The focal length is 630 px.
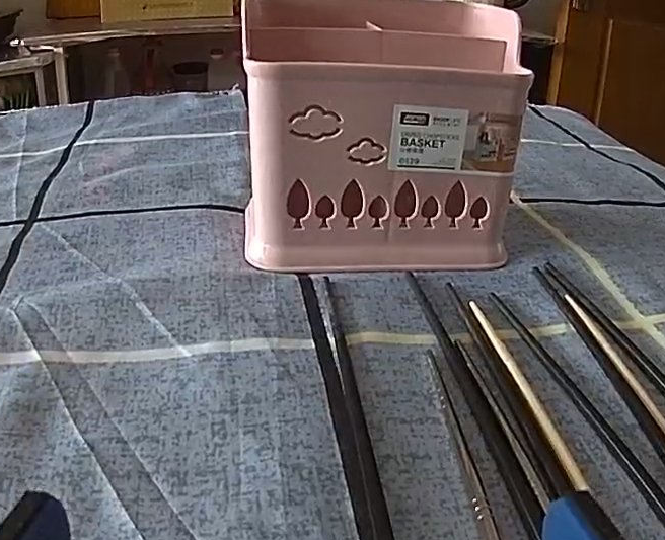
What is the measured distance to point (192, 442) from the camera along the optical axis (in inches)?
8.30

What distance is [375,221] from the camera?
325 millimetres

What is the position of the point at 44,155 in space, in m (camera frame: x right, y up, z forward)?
(-0.239, 0.100, 0.477)

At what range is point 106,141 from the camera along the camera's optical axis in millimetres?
504

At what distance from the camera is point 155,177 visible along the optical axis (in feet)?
1.390

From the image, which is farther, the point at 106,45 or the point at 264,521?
the point at 106,45

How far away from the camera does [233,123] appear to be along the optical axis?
547 mm

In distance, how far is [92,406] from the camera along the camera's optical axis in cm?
22.3

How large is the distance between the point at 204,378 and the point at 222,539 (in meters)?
0.079

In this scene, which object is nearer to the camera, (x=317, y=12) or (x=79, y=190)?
(x=317, y=12)

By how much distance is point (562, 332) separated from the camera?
0.929 ft

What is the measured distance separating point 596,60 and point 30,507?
1.591m

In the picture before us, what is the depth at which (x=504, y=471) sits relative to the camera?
20.4 centimetres

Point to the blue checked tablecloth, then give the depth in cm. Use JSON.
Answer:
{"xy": [67, 397], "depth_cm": 22.5}

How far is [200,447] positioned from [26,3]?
165.5 centimetres

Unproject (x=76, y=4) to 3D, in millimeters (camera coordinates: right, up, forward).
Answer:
(-654, 708, 1430)

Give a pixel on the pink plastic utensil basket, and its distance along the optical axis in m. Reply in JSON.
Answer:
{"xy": [379, 149], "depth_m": 0.305}

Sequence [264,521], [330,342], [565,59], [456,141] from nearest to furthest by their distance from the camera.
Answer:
[264,521], [330,342], [456,141], [565,59]

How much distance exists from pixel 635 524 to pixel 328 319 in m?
0.157
